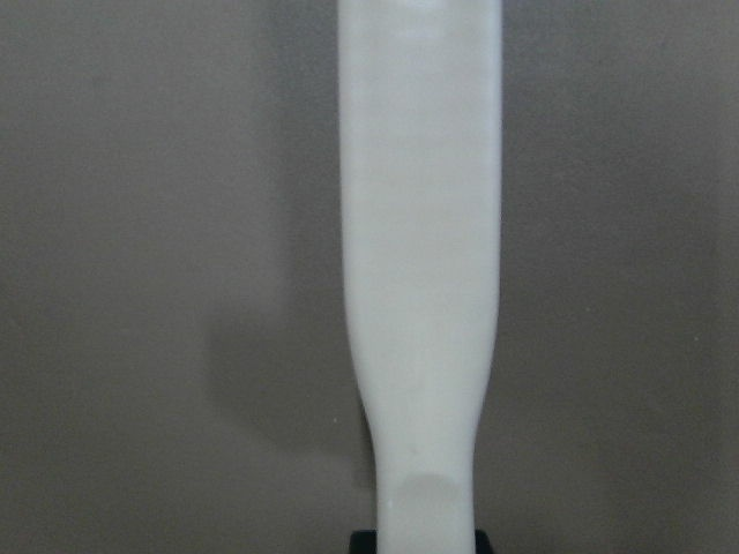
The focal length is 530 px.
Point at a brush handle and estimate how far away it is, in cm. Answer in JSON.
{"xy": [419, 60], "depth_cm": 11.6}
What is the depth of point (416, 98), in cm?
11.6
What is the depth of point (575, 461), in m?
0.187
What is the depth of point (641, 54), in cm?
17.6
